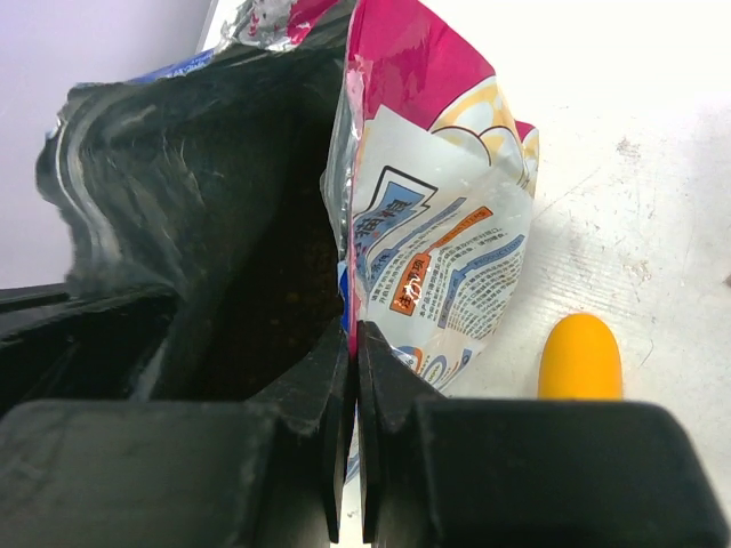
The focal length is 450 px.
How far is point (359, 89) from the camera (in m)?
0.120
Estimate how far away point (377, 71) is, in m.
0.129
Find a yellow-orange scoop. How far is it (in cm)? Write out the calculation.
Pixel: (579, 362)
Edges: (543, 356), (619, 356)
Apparent size = 619 − 543 = 76 px
True size ≈ 5.4 cm
Depth = focal length × true size / apparent size = 450 × 5.4 / 76 = 32.0 cm
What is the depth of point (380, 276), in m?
0.180
